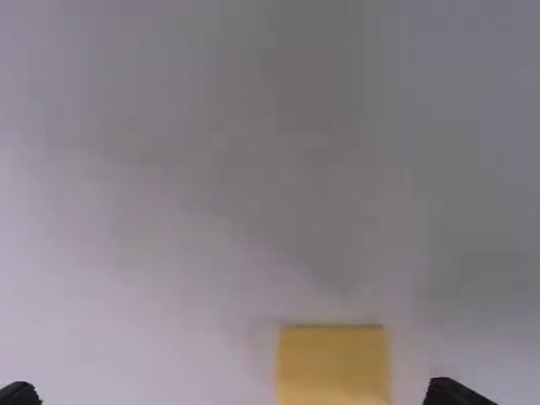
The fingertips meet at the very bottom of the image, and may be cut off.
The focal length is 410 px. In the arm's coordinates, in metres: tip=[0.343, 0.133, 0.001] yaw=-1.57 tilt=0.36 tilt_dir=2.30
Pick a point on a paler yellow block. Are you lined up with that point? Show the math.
Paler yellow block: at (333, 368)
Where the gripper would land: (268, 285)
Gap right in the picture ≈ 0.023 m
Gap up in the picture ≈ -0.015 m
Picture right, in the arm's axes = (cos(yaw), sin(yaw)) = (cos(-1.57), sin(-1.57)) = (0.001, -1.000)
Picture up, in the arm's axes = (-sin(yaw), cos(yaw)) = (1.000, 0.001)
Move = gap right * picture right + gap up * picture up = 0.023 * (0.001, -1.000) + (-0.015) * (1.000, 0.001) = (-0.015, -0.023) m
New position = tip + move = (0.343, 0.133) + (-0.015, -0.023) = (0.328, 0.110) m
Distance to move = sqrt((-0.015)^2 + (-0.023)^2) = 0.027 m
Lined up (within 0.02 m)? 0.027 >= 0.02, so no
